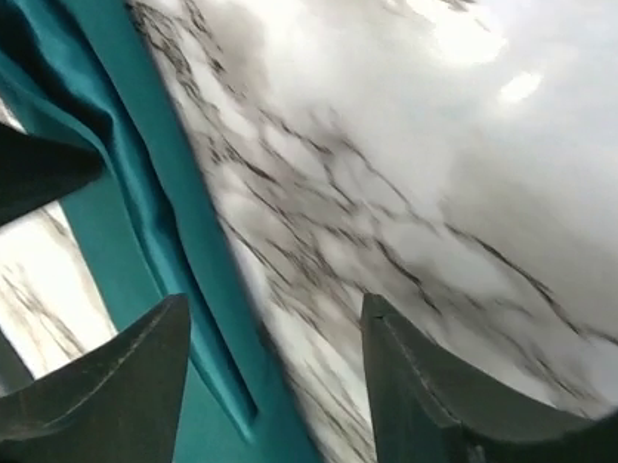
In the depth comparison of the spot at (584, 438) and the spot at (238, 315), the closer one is the spot at (584, 438).
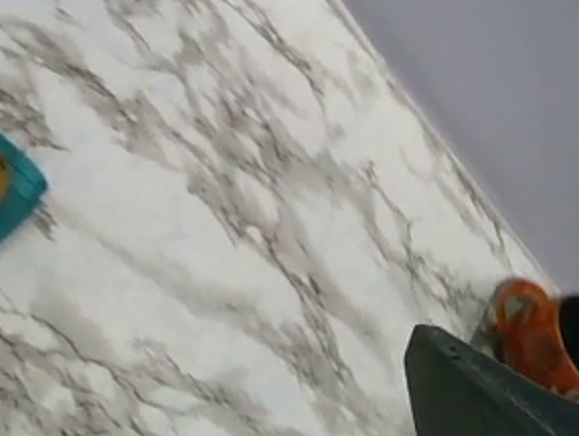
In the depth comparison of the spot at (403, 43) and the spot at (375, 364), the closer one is the spot at (375, 364).
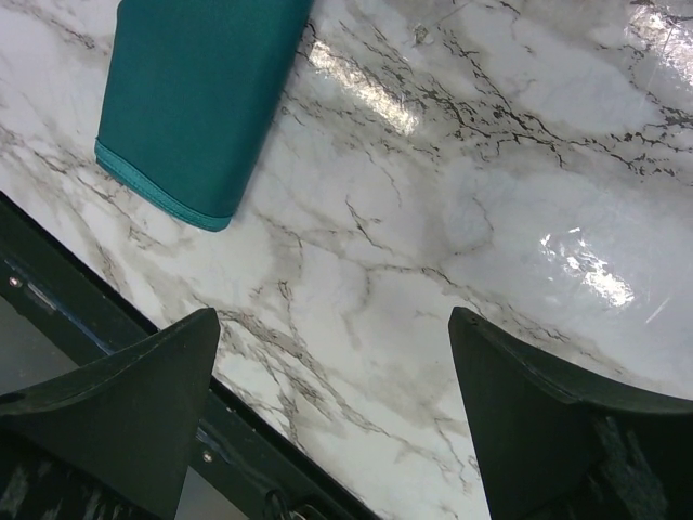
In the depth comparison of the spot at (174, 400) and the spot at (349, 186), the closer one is the spot at (174, 400).
